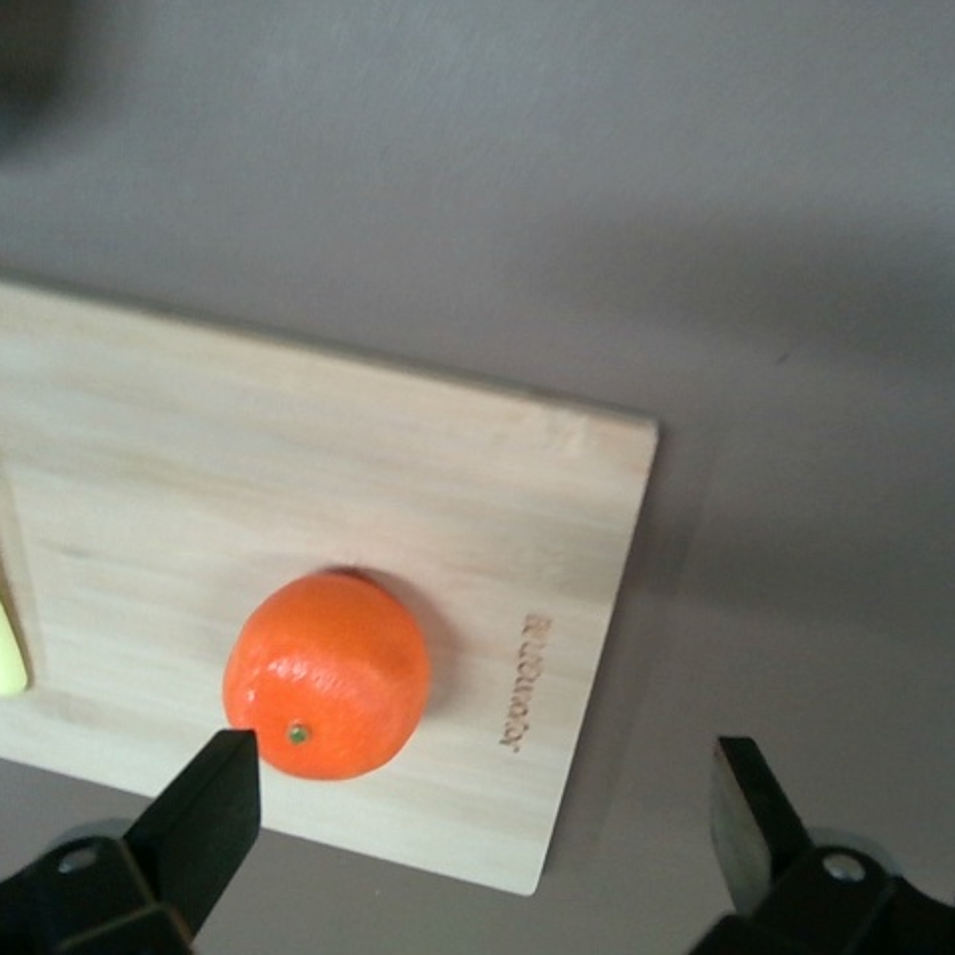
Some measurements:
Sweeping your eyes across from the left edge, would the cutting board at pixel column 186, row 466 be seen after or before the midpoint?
before
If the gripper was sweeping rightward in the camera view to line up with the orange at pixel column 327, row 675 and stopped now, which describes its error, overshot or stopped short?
overshot
